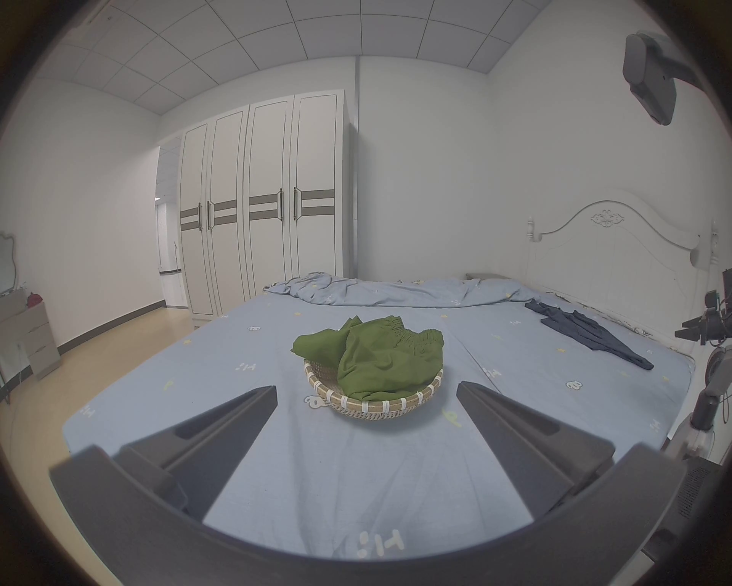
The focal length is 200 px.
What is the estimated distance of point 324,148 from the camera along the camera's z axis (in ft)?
3.94

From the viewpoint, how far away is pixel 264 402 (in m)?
0.08

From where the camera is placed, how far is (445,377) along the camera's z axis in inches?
16.26

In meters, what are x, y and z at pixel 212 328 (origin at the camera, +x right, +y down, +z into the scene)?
(-0.584, 0.135, 0.627)

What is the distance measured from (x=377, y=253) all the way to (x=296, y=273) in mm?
817

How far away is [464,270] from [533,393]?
5.834ft

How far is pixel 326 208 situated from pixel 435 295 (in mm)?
953

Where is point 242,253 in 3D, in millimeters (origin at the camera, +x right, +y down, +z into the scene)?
(-995, -319, 1411)

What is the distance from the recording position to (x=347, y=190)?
61.24 inches

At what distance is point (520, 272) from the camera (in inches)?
57.65

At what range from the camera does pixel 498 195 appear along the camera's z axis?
169.3 cm

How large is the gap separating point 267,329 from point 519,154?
7.607 ft

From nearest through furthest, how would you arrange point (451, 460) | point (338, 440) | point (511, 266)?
1. point (451, 460)
2. point (338, 440)
3. point (511, 266)

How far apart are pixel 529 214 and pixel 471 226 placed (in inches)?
23.28

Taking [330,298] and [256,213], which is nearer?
[330,298]

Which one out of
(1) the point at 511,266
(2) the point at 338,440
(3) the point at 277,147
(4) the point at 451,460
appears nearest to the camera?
(4) the point at 451,460

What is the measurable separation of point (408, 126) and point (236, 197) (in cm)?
169.7

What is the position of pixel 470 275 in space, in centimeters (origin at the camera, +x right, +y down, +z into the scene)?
(105.2, -18.1, 184.2)

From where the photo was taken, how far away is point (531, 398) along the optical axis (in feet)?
1.02

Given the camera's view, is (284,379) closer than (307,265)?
Yes

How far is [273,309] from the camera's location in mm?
858

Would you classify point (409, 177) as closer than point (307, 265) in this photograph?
No

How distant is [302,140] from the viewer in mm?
1176
